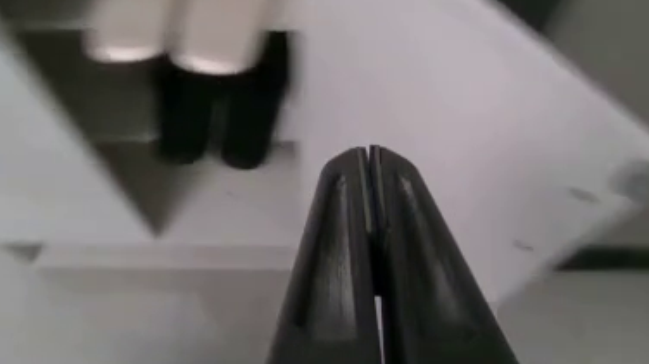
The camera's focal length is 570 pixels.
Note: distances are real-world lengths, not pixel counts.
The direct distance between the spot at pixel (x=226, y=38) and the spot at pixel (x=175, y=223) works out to 0.50 meters.
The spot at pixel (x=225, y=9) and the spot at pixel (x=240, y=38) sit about 0.03 meters from each other.
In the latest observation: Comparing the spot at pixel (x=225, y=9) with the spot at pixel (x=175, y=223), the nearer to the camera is the spot at pixel (x=225, y=9).
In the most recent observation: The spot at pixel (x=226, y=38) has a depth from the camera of 0.54 meters.
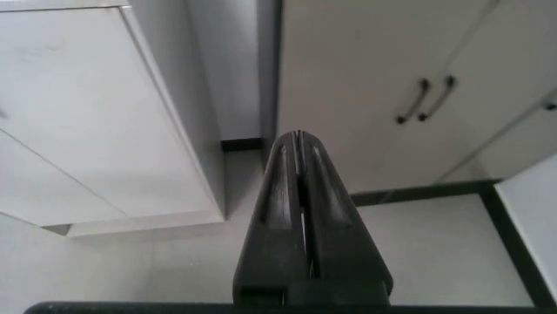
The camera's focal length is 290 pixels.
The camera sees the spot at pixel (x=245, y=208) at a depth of 1.15 meters.
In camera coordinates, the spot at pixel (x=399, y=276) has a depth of 1.08 meters.
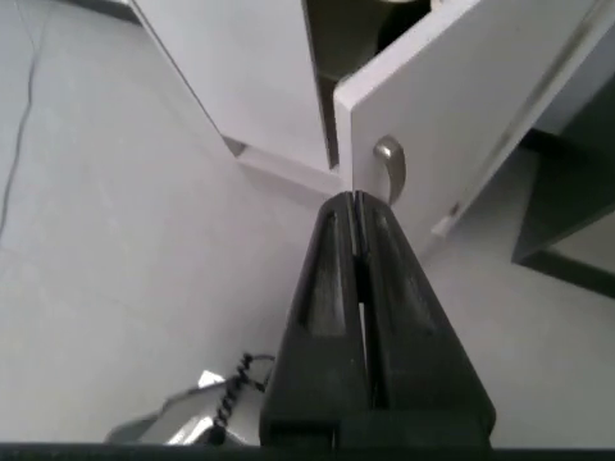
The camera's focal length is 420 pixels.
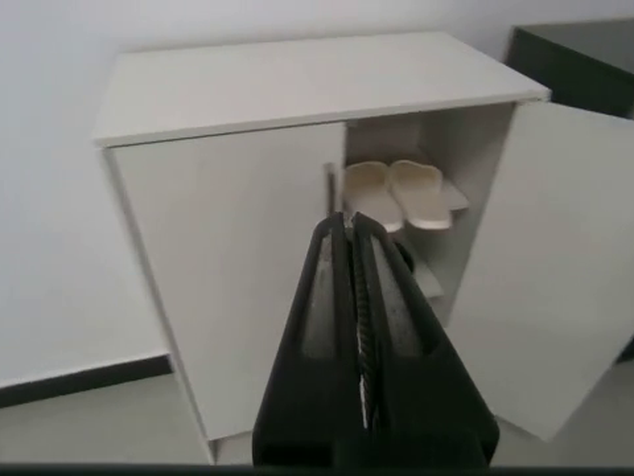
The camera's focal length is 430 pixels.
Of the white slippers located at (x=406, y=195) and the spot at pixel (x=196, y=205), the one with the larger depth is the white slippers located at (x=406, y=195).
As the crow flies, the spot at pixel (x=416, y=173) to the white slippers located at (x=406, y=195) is 0.04 meters.
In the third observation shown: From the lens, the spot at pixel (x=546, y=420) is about 0.93 meters away.
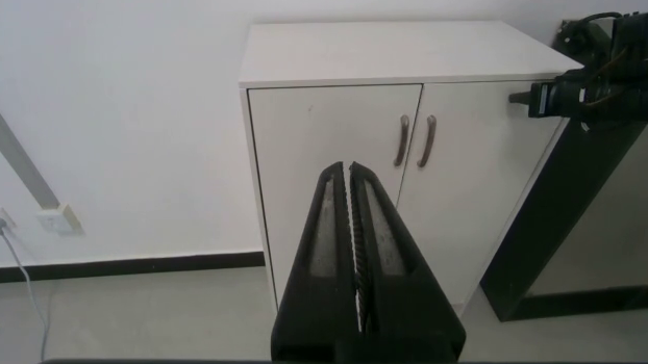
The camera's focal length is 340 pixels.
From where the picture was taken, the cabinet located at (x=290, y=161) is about 0.48 meters away.
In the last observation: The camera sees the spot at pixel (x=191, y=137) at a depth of 0.73 meters.
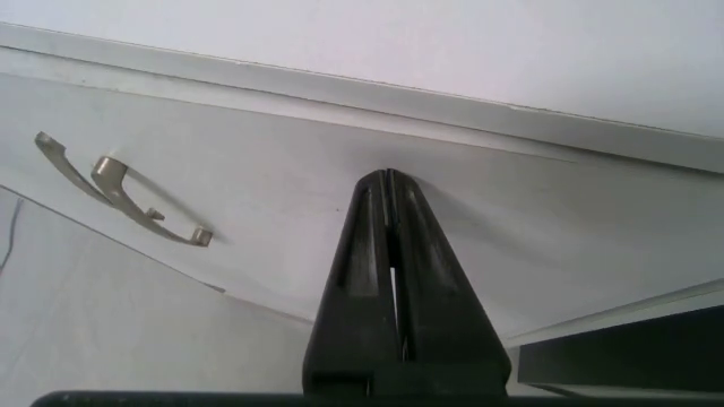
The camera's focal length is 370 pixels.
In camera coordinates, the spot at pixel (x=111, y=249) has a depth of 1.06 meters.
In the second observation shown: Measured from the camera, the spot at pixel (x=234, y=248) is 1.05 meters away.
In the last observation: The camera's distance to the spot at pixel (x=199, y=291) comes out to 1.00 meters.
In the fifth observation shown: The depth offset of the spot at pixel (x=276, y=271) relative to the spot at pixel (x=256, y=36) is 0.11 meters.
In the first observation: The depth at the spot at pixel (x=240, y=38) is 0.54 meters.
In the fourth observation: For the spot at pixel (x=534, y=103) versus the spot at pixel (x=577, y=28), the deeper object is the spot at pixel (x=577, y=28).
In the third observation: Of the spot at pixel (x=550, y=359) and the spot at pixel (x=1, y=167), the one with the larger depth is the spot at pixel (x=1, y=167).
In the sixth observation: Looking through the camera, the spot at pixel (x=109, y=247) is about 1.07 meters away.
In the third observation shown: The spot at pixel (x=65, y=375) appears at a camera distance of 1.08 meters.
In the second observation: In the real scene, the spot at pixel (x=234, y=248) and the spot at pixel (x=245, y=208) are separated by 0.17 meters, point to point.
